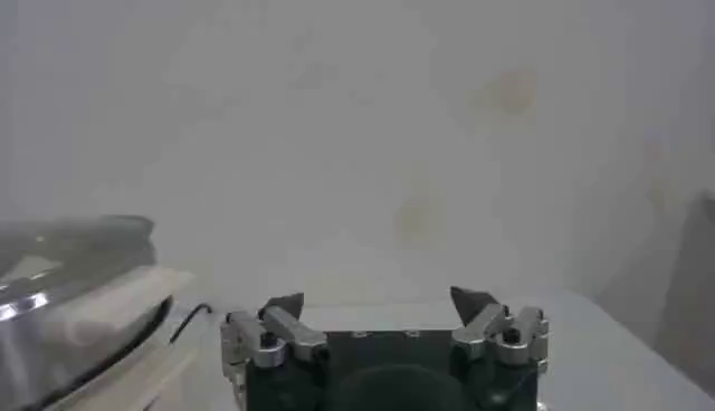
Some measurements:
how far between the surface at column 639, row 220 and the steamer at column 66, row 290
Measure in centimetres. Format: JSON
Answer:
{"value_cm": 71.5}
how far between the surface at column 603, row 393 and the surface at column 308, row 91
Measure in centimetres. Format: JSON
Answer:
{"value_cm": 52.7}
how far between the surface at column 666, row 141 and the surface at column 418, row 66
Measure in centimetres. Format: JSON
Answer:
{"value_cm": 39.3}
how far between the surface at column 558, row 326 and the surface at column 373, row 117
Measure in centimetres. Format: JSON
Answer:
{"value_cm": 39.8}
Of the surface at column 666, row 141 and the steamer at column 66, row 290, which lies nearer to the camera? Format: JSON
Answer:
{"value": "steamer at column 66, row 290"}
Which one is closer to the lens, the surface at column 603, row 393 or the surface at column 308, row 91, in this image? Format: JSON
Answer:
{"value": "surface at column 603, row 393"}
